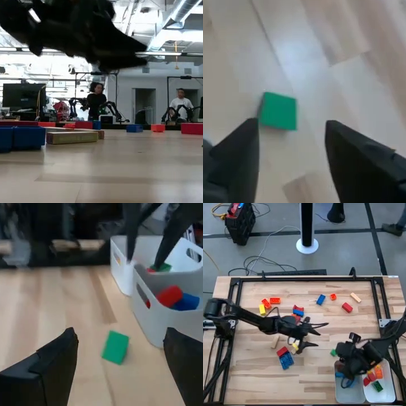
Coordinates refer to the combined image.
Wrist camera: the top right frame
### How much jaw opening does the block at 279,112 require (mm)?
Probably around 34mm.

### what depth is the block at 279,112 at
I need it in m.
About 0.237m.

